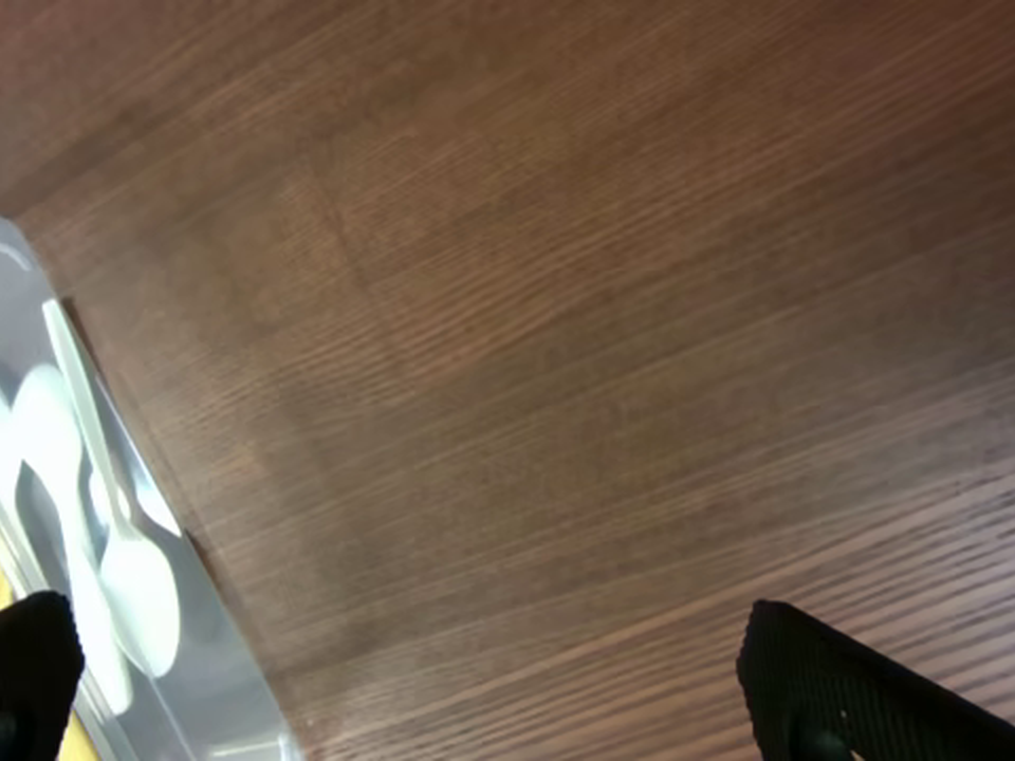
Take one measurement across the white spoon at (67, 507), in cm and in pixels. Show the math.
Real size ≈ 15.7 cm
Edges: (29, 375), (126, 708)
Size in pixels = √((126 - 29)² + (708 - 375)²) = 347 px
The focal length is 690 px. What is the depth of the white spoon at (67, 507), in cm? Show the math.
Distance = focal length · real size / size in pixels = 690 · 15.7 / 347 = 31.2 cm
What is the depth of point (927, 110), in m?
0.230
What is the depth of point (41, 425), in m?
0.305
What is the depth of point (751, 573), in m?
0.254
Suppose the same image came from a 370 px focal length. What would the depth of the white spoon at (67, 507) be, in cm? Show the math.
Distance = focal length · real size / size in pixels = 370 · 15.7 / 347 = 16.7 cm
